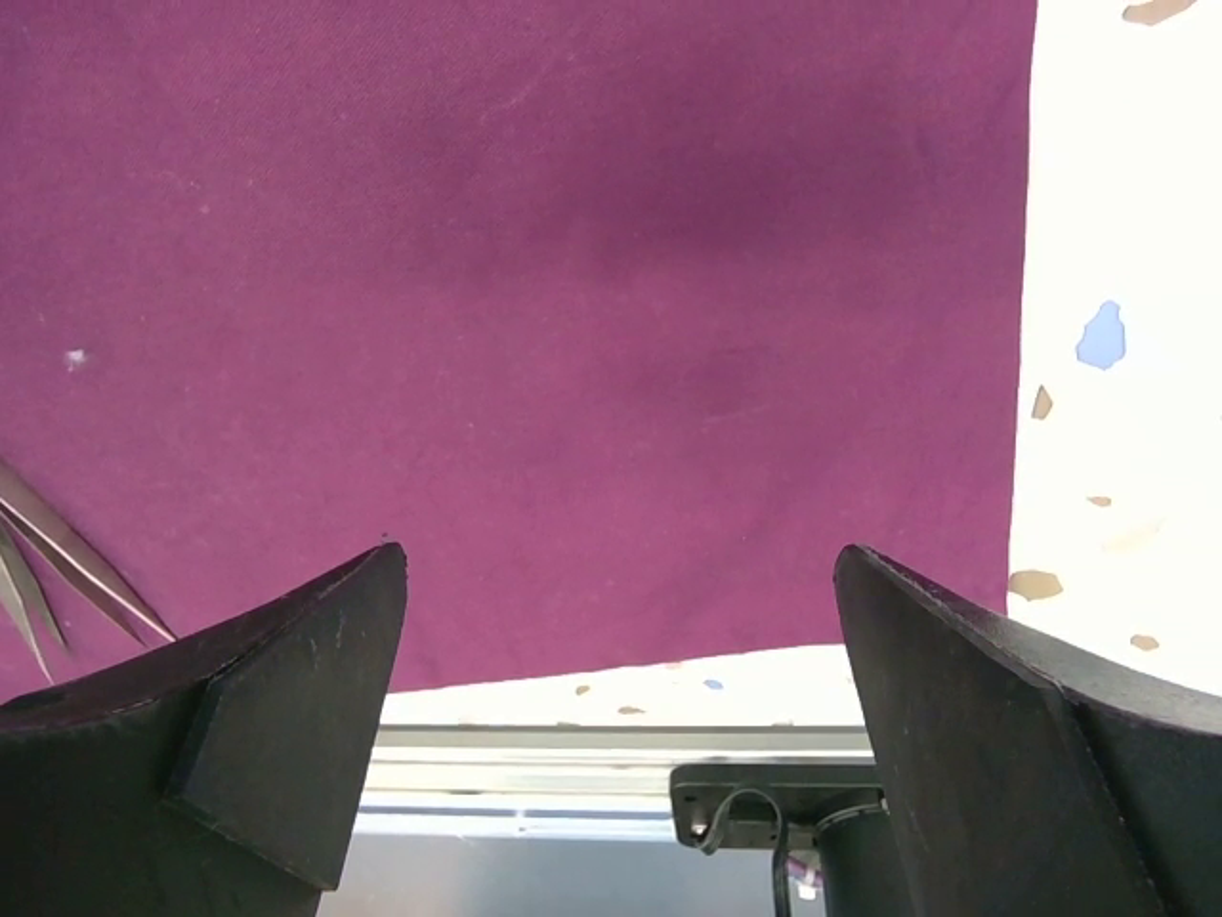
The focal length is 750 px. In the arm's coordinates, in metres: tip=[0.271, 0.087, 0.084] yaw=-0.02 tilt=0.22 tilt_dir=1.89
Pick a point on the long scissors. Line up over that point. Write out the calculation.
Long scissors: pixel (27, 516)
Going straight down, the gripper lands at: (641, 365)
Error right in the picture ≈ -0.218 m
Error up in the picture ≈ -0.069 m
Picture right, in the arm's axes = (cos(yaw), sin(yaw)) = (cos(-0.02), sin(-0.02)) = (1.000, -0.020)
Picture up, in the arm's axes = (-sin(yaw), cos(yaw)) = (0.020, 1.000)
Move = error right × picture right + error up × picture up = -0.218 × (1.000, -0.020) + (-0.069) × (0.020, 1.000) = (-0.219, -0.065) m
Goal = tip + move = (0.271, 0.087) + (-0.219, -0.065) = (0.052, 0.022) m
Distance to move = √((-0.219)² + (-0.065)²) = 0.228 m
Lined up before the move (within 0.02 m)? 0.228 ≥ 0.02, so no
